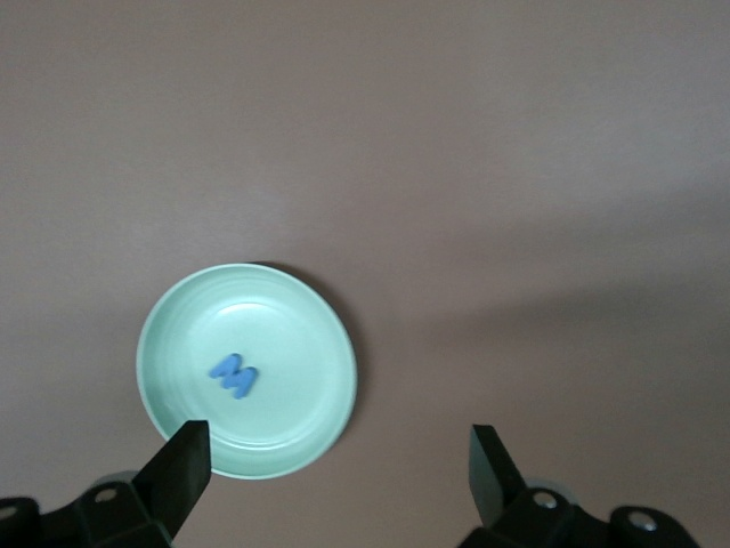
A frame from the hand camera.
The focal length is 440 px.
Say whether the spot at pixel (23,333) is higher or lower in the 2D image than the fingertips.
Higher.

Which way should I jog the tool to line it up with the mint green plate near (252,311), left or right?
Left.

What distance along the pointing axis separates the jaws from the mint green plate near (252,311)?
25 centimetres.

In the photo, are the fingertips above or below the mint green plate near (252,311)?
Below.

